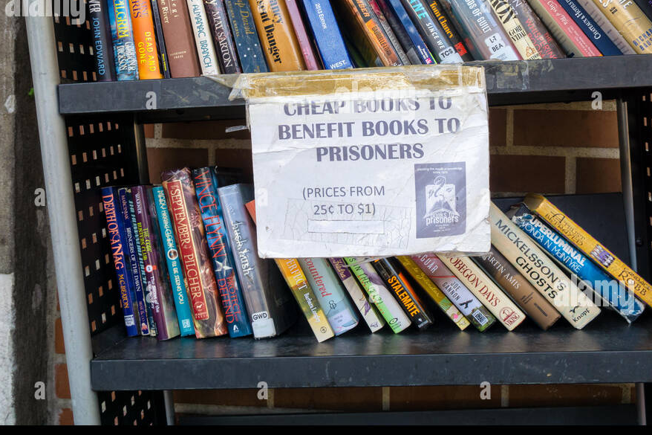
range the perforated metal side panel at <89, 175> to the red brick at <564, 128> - 70 cm
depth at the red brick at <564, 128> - 114 cm
